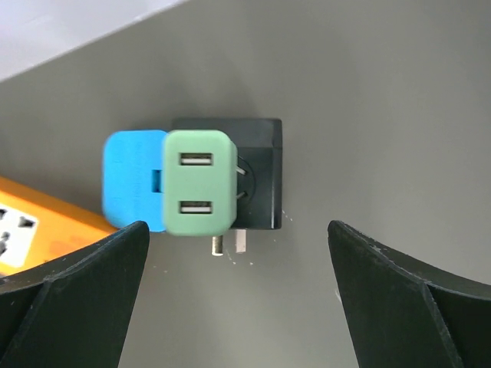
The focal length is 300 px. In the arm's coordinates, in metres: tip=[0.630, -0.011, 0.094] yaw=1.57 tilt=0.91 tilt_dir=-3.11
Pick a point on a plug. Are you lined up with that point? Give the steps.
Plug: pixel (200, 157)
Where the gripper would land if it went straight down: (237, 227)
Gap right in the image ≈ -0.011 m
Gap up in the image ≈ 0.029 m
Image right, in the arm's axes = (cos(yaw), sin(yaw)) = (cos(1.57), sin(1.57)) = (0.001, 1.000)
Image up, in the arm's axes = (-sin(yaw), cos(yaw)) = (-1.000, 0.001)
Move = gap right × image right + gap up × image up = -0.011 × (0.001, 1.000) + 0.029 × (-1.000, 0.001) = (-0.029, -0.011) m
New position = tip + move = (0.630, -0.011) + (-0.029, -0.011) = (0.601, -0.022) m
Distance to move = √((-0.029)² + (-0.011)²) = 0.031 m
Lined up (within 0.02 m)? 0.031 ≥ 0.02, so no
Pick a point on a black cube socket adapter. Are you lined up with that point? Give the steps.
Black cube socket adapter: pixel (256, 137)
Where the gripper would land if it went straight down: (237, 227)
Gap right in the image ≈ 0.009 m
Gap up in the image ≈ 0.045 m
Image right, in the arm's axes = (cos(yaw), sin(yaw)) = (cos(1.57), sin(1.57)) = (0.001, 1.000)
Image up, in the arm's axes = (-sin(yaw), cos(yaw)) = (-1.000, 0.001)
Move = gap right × image right + gap up × image up = 0.009 × (0.001, 1.000) + 0.045 × (-1.000, 0.001) = (-0.045, 0.009) m
New position = tip + move = (0.630, -0.011) + (-0.045, 0.009) = (0.585, -0.002) m
Distance to move = √((-0.045)² + 0.009²) = 0.046 m
Lined up (within 0.02 m)? 0.046 ≥ 0.02, so no
